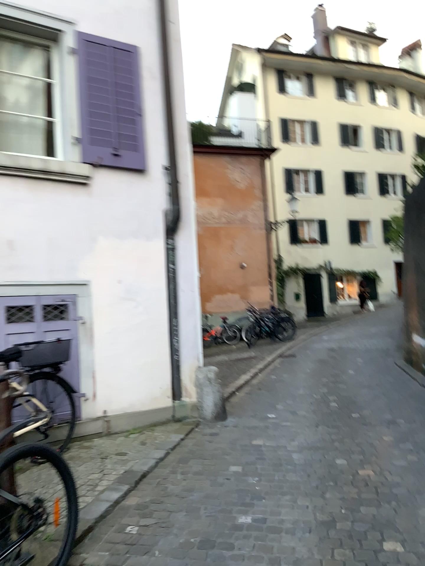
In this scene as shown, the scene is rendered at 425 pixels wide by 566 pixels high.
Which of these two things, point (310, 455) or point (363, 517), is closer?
point (363, 517)

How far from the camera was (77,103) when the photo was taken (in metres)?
4.59

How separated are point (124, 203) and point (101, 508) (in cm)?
291

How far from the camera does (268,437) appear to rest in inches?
163

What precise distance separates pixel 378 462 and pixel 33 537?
2.42m

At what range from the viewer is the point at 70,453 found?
12.4ft

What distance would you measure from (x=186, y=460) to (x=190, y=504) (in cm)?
74

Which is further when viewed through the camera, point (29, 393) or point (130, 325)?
point (130, 325)

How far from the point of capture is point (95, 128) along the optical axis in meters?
4.67

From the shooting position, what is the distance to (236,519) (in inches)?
107

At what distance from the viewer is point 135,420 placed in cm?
454

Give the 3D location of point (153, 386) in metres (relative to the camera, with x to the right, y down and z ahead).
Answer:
(-0.59, 1.11, 4.75)

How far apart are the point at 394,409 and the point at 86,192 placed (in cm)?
380

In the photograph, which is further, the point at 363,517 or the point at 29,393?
the point at 29,393

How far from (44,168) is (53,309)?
1303 millimetres

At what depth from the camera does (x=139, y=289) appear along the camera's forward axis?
478 centimetres

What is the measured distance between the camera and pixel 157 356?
482 cm

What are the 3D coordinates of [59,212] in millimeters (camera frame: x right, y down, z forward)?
(-1418, -604, 4414)

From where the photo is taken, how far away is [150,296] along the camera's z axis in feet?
15.9

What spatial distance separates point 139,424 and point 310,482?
1.88 meters

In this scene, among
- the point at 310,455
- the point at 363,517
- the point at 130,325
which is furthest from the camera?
the point at 130,325

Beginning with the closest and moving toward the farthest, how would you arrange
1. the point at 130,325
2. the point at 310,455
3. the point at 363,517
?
the point at 363,517
the point at 310,455
the point at 130,325

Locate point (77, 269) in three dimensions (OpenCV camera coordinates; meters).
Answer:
(-1.27, -0.07, 4.46)
